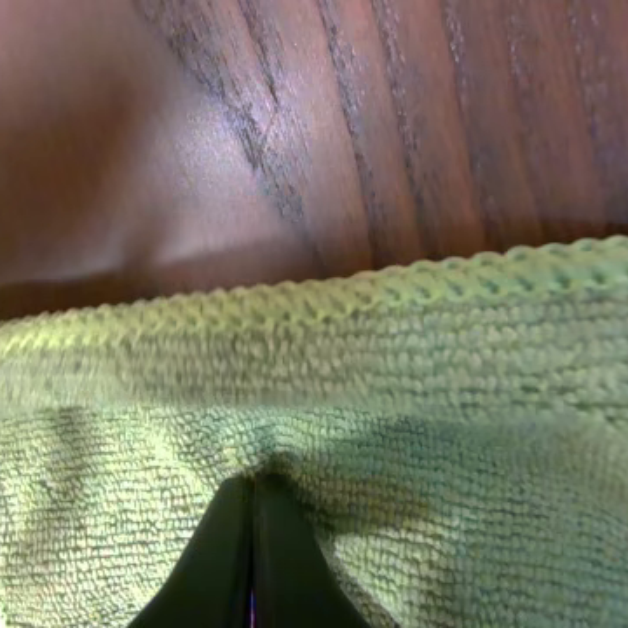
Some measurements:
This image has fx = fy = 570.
Determine the left-right offset of the cloth at pixel (525, 412) from the fingertips. No need to be exact.
Answer:
35 mm right, more or less.
Based on the hand-eye camera, up or down to aim at the cloth at pixel (525, 412)?
Answer:
Up.
